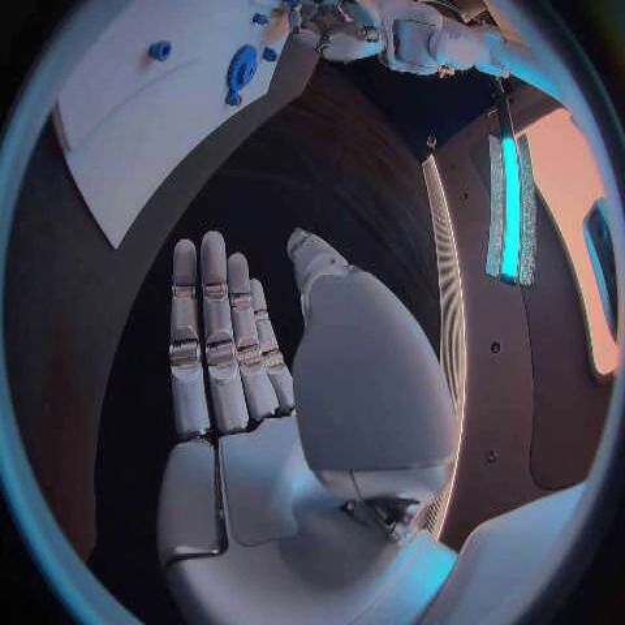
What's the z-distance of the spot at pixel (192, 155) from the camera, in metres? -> About 0.183m
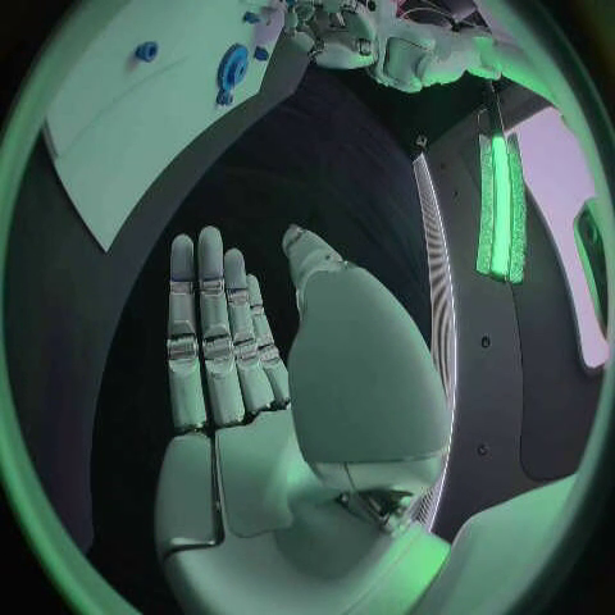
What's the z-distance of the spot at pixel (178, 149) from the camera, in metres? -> About 0.160m
